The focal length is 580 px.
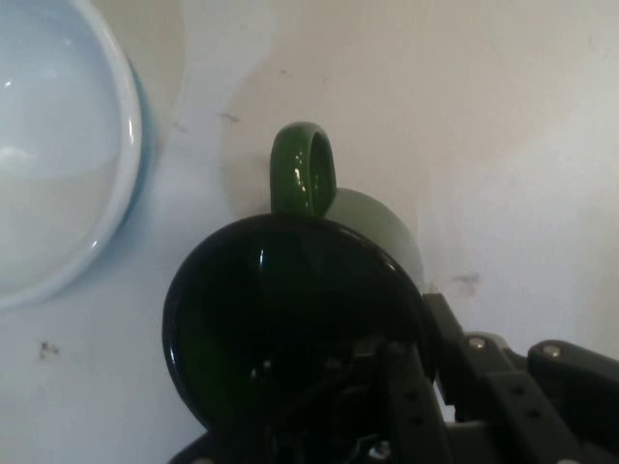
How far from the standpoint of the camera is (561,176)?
0.884 ft

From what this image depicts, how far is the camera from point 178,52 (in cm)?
29.4

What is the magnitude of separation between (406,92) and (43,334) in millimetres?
227

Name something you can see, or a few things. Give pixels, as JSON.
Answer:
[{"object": "green mug", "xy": [290, 328]}]

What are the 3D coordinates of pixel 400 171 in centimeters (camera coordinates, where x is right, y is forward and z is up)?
(4.3, 28.0, 2.9)

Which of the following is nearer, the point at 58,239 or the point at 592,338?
the point at 592,338

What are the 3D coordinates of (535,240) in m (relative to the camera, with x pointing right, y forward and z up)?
(0.104, 0.273, -0.004)

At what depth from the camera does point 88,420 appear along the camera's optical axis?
1.029 ft

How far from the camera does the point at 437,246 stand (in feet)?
0.918

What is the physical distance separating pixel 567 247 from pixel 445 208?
5.7 centimetres

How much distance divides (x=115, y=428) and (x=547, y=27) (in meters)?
0.291

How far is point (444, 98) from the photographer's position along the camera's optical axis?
0.275m

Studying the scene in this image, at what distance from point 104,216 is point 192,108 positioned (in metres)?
0.090

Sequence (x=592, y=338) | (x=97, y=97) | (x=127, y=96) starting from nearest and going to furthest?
(x=127, y=96), (x=592, y=338), (x=97, y=97)

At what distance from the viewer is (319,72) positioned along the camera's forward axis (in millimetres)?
283

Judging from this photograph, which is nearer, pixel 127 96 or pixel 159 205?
pixel 127 96

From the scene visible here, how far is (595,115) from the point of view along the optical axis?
0.871 ft

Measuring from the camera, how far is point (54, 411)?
31.6cm
